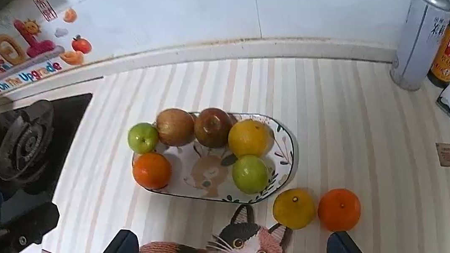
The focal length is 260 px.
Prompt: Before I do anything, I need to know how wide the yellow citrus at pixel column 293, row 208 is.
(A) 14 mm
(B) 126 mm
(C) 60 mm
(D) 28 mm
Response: (C) 60 mm

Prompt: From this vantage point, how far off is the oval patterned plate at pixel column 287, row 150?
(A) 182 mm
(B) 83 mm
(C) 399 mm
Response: (C) 399 mm

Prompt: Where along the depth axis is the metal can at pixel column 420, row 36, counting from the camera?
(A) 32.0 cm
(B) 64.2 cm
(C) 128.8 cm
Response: (A) 32.0 cm

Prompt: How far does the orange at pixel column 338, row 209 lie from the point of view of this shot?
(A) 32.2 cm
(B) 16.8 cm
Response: (A) 32.2 cm

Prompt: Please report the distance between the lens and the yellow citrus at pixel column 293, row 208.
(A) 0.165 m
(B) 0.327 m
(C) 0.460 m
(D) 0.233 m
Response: (B) 0.327 m

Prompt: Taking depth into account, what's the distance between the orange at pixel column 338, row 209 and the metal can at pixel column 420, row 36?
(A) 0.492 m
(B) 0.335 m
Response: (B) 0.335 m

